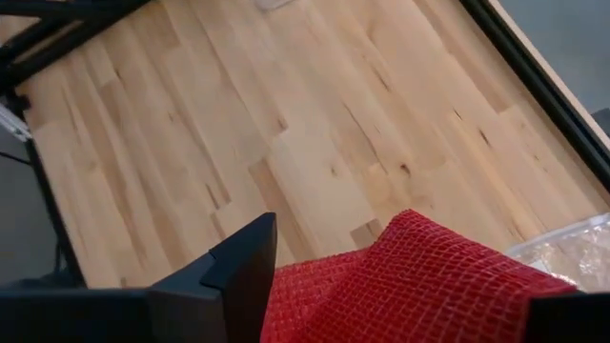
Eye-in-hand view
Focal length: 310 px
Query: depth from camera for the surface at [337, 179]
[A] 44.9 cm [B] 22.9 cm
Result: [A] 44.9 cm
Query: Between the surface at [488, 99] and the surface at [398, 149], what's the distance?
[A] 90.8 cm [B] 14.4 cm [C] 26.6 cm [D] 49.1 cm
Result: [B] 14.4 cm
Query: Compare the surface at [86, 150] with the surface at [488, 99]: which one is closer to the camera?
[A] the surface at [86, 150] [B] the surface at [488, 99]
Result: [B] the surface at [488, 99]
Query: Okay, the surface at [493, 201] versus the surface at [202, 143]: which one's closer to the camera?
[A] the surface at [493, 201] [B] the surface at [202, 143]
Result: [A] the surface at [493, 201]
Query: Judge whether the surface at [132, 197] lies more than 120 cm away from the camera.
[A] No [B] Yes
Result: [A] No
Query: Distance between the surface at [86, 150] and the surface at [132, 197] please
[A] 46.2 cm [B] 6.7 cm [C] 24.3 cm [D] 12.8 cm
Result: [D] 12.8 cm
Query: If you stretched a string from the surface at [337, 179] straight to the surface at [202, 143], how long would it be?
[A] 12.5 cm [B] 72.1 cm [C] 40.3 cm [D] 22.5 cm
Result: [D] 22.5 cm
